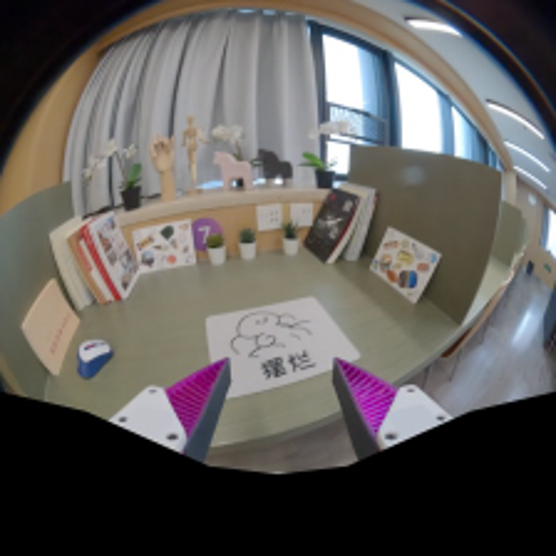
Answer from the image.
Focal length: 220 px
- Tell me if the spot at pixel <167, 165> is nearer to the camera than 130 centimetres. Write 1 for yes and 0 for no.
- 1
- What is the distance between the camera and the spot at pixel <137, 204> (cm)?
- 61.0 centimetres
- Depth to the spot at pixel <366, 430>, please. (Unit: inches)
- 2.7 inches
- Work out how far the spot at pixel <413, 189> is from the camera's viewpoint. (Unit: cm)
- 47.3 centimetres
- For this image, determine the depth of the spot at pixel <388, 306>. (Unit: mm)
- 486 millimetres
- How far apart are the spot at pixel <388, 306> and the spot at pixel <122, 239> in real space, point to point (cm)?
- 81.0 centimetres
